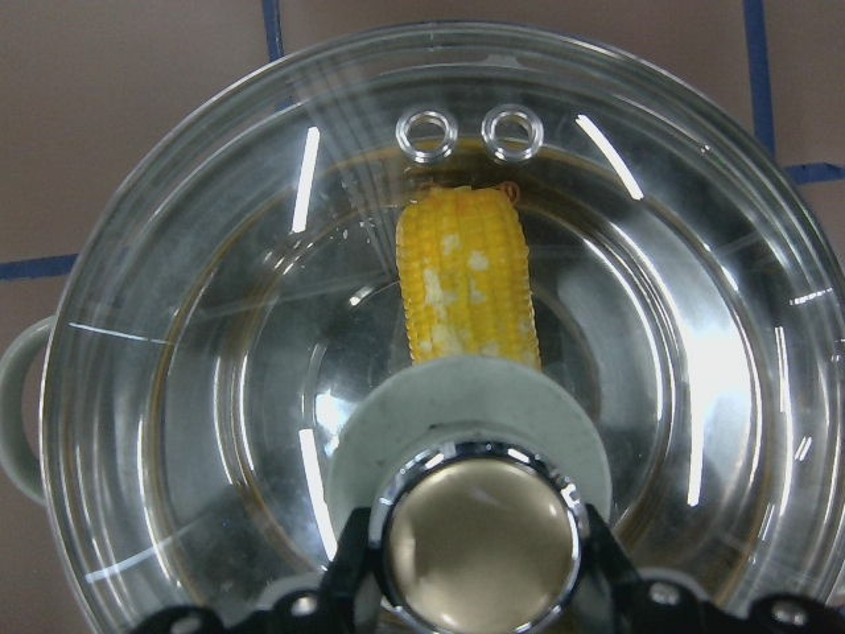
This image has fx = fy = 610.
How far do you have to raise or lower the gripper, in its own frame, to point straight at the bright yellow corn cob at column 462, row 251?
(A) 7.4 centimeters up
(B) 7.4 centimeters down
A
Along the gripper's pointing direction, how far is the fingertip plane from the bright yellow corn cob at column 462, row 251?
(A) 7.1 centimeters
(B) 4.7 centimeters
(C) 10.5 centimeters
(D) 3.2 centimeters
A
